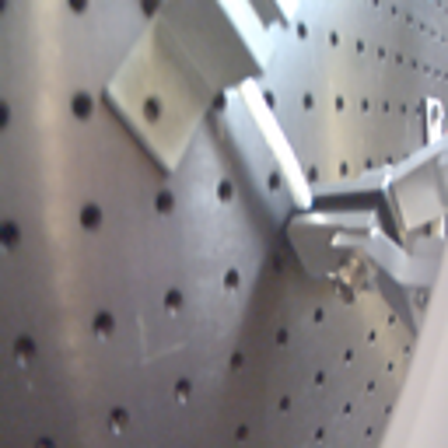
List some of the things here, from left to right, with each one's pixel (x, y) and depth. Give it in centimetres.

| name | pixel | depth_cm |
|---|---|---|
| metal bracket | [190, 50] | 11.4 |
| white rod | [285, 155] | 12.8 |

